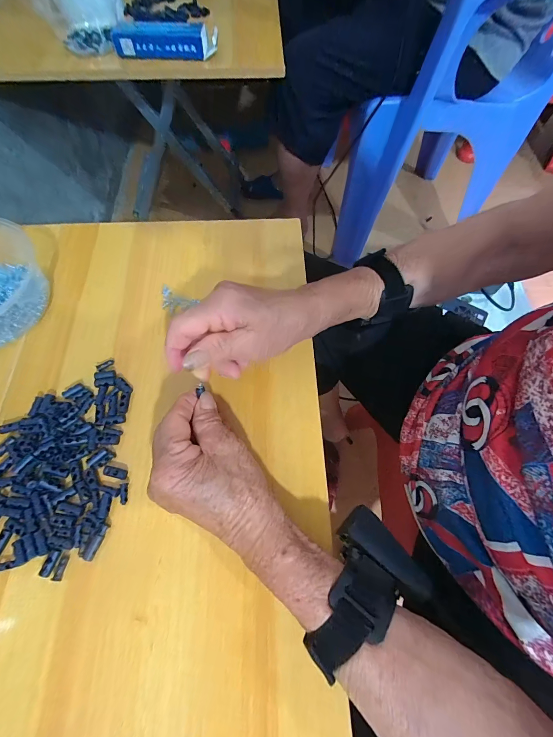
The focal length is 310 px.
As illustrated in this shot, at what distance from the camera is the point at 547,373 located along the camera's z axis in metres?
0.193

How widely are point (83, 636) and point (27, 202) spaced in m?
0.796

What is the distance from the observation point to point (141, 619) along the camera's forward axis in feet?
0.740

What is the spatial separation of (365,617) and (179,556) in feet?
0.463

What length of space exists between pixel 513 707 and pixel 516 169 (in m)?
1.450

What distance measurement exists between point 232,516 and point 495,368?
240 mm

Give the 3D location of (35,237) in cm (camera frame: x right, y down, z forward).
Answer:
(-28.3, -15.4, 36.6)

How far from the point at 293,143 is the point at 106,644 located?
2.759ft

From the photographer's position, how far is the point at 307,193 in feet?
2.844

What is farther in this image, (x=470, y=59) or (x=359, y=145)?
(x=359, y=145)

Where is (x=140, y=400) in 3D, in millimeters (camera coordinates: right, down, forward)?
(-128, 30, 293)

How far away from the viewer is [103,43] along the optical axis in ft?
1.711

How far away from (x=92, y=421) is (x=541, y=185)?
1575 millimetres

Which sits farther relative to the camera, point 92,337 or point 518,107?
point 518,107

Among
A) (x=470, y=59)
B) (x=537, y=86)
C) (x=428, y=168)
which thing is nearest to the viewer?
(x=470, y=59)

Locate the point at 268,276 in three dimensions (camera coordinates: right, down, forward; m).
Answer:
(-0.009, -0.104, 0.354)

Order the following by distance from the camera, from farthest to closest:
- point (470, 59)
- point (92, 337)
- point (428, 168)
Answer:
point (428, 168), point (470, 59), point (92, 337)

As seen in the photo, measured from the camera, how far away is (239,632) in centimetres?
22.1

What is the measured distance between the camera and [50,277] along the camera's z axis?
1.104 feet

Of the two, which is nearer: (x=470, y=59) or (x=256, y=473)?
(x=256, y=473)

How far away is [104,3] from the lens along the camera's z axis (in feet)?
1.677

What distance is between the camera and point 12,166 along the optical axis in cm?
62.5

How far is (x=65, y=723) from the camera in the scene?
201 mm
